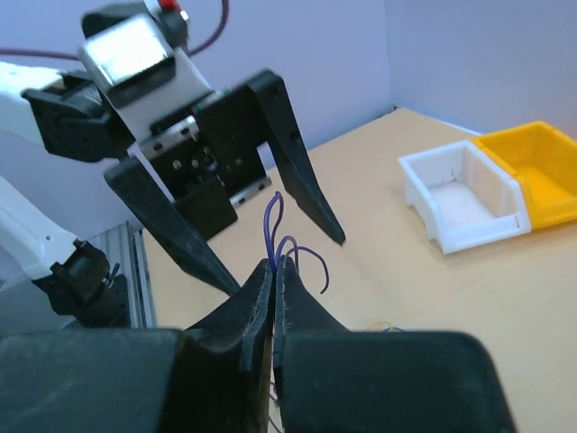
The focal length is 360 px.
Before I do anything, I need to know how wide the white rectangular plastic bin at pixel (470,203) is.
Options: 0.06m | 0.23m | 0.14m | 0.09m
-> 0.14m
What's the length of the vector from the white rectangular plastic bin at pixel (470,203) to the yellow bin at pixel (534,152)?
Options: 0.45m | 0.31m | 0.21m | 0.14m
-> 0.14m
